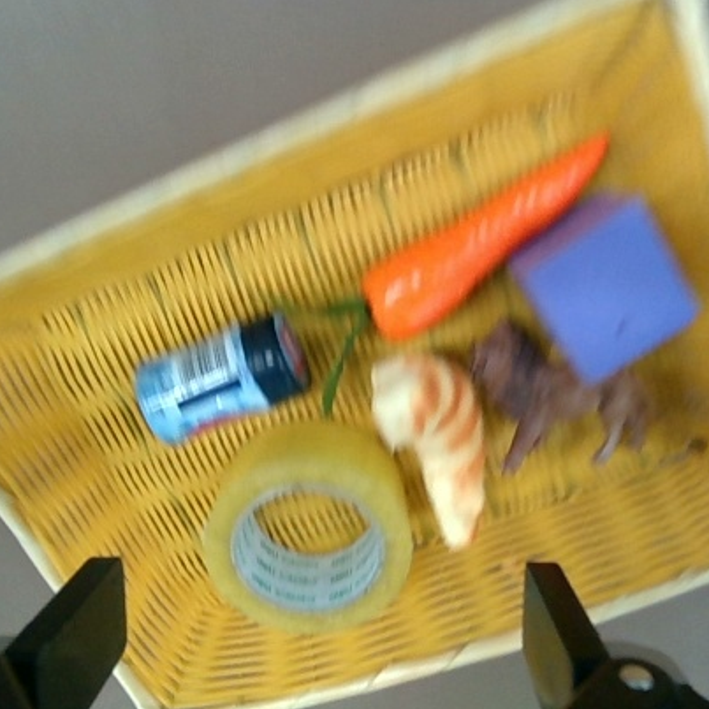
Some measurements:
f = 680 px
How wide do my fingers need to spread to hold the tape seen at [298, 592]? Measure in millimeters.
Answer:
Approximately 108 mm.
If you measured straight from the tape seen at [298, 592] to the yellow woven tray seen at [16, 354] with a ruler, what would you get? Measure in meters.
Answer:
Approximately 0.203 m.
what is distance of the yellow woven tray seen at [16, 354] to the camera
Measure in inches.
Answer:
Approximately 14.3 in.
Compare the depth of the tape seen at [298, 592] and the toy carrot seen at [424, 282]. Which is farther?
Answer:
The tape.
